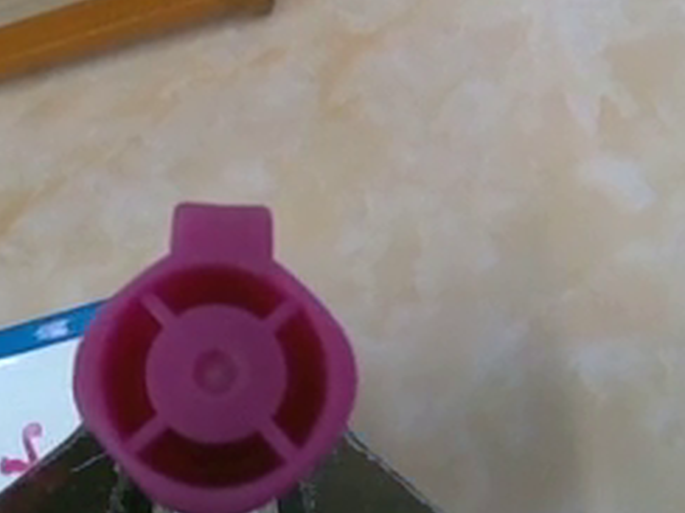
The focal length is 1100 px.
Width of the magenta marker greater than 3.1 centimeters? no
What's the z-distance of the magenta marker from the camera? The magenta marker has a depth from the camera of 7.3 centimeters.
